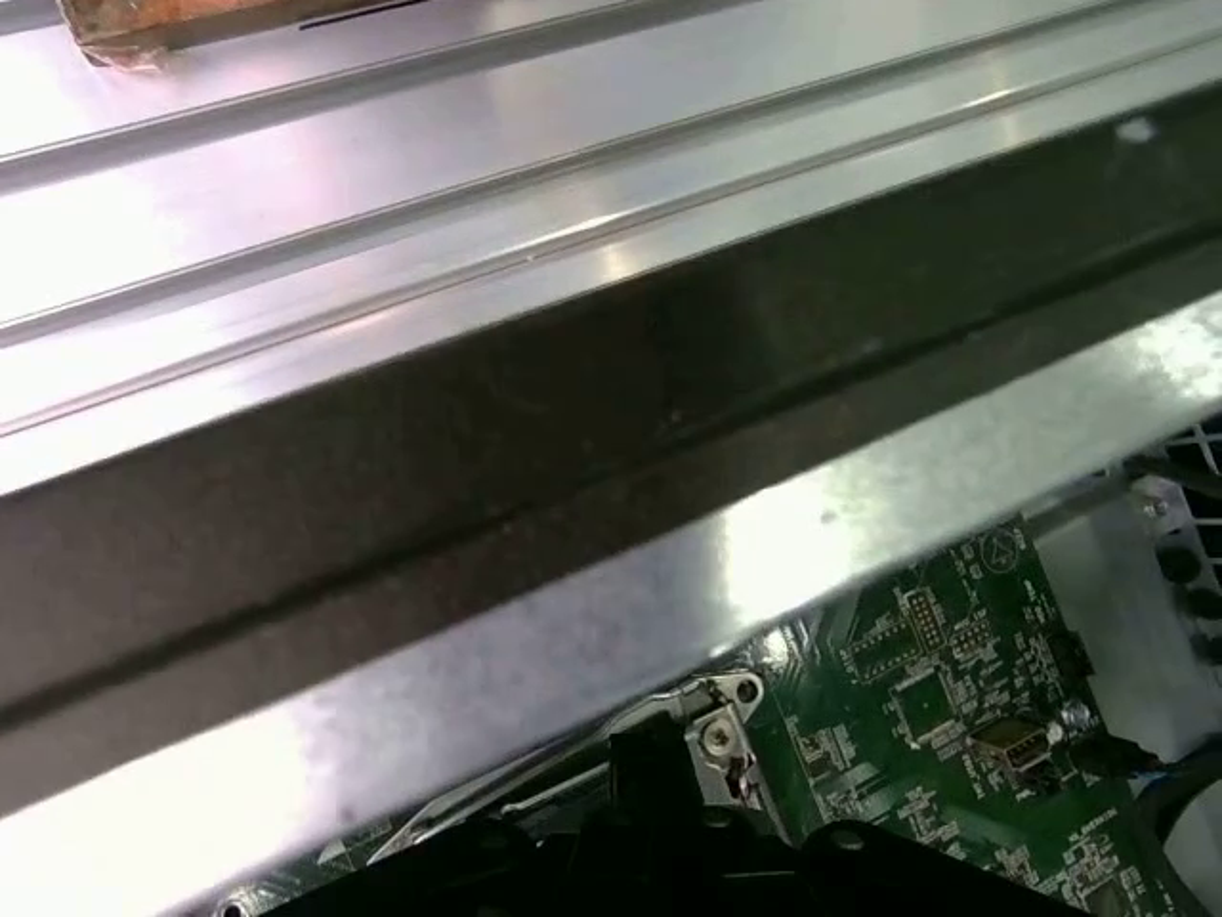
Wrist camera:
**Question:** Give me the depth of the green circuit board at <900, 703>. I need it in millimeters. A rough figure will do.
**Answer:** 201

